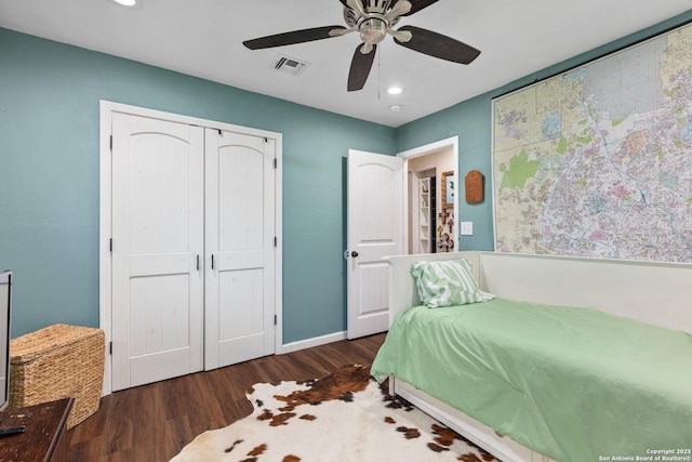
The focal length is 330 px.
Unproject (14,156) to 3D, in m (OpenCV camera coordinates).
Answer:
(-2.14, -0.48, 2.10)

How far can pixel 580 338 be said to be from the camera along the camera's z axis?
1658mm

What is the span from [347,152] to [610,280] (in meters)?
2.58

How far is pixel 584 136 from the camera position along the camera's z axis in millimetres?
2359

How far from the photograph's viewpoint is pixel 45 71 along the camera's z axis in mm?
2199

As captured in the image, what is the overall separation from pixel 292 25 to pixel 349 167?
1.60m

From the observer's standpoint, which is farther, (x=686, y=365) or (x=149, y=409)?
(x=149, y=409)

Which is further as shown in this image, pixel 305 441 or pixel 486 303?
pixel 486 303

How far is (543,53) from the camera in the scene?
7.84 feet

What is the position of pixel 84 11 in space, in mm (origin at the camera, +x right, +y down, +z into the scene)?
(-1553, -1305, 1937)

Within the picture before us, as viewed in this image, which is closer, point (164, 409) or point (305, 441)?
point (305, 441)

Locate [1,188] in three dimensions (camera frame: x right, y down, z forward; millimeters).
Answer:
(-2181, -267, 2062)

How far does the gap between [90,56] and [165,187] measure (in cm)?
102

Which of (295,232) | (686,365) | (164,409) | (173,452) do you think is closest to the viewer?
(686,365)

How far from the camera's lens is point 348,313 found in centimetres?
351

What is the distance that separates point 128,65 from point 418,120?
2813 mm

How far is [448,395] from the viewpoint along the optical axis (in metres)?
1.84

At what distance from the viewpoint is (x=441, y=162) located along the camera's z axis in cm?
502

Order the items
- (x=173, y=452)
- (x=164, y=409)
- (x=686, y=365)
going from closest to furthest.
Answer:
(x=686, y=365), (x=173, y=452), (x=164, y=409)

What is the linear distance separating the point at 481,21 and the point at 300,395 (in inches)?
108

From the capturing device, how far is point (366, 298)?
363cm

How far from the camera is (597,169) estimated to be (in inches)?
90.1

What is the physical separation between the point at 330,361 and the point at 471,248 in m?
1.72
